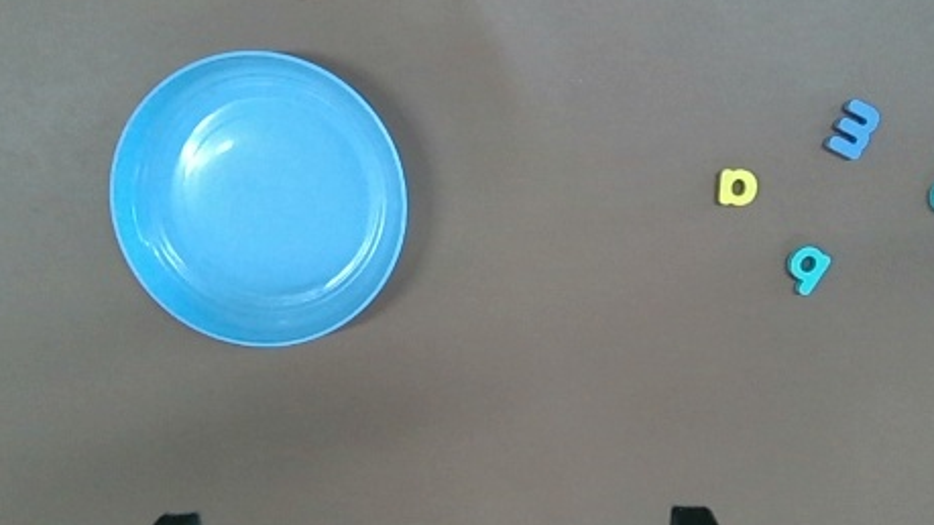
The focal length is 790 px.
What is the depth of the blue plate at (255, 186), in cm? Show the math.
True size ~ 19.7 cm
Edge pixels: (110, 198), (405, 198)
Size in pixels = 405 - 110 = 295 px
Depth = focal length * true size / size in pixels = 790 * 19.7 / 295 = 52.8 cm
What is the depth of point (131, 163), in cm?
52.3
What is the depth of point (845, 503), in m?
0.58
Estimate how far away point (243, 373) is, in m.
0.57
